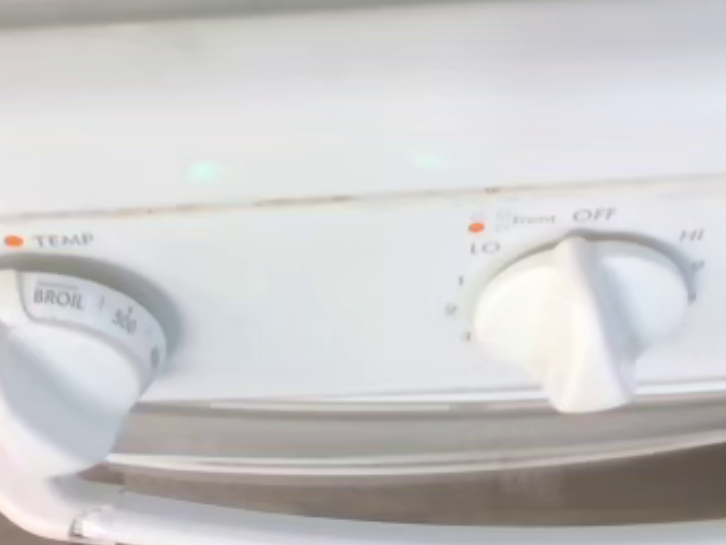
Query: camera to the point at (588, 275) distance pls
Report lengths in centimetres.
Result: Depth: 29.0cm.
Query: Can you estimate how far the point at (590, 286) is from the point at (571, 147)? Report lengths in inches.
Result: It comes to 1.4in.
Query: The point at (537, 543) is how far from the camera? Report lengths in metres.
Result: It's about 0.393m away.
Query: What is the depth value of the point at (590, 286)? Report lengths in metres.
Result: That's 0.290m.
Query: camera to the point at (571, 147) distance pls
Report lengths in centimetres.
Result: Somewhere near 27.2cm.
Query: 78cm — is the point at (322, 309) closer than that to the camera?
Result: yes
